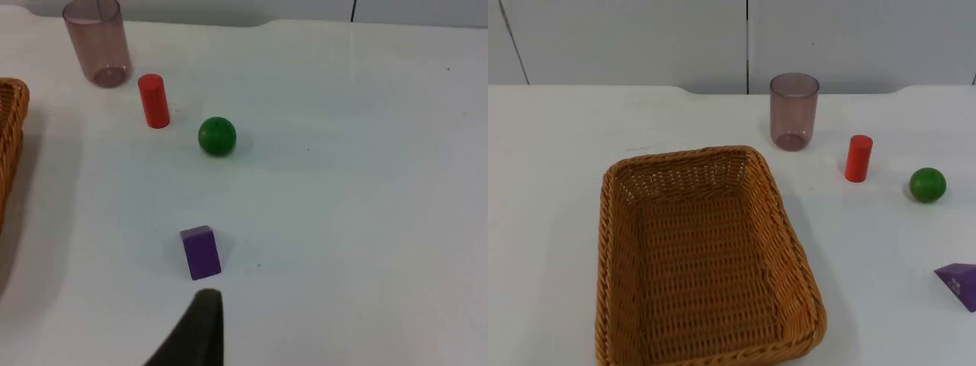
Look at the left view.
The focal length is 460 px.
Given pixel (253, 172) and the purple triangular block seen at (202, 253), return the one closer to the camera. It's the purple triangular block seen at (202, 253).
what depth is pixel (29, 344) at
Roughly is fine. That's 40 centimetres.
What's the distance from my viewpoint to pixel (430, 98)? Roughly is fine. It's 60 centimetres away.
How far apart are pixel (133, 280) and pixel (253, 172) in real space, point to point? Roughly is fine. Close to 18 centimetres.
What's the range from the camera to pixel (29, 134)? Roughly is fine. 56 centimetres from the camera.
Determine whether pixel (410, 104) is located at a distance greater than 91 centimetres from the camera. no
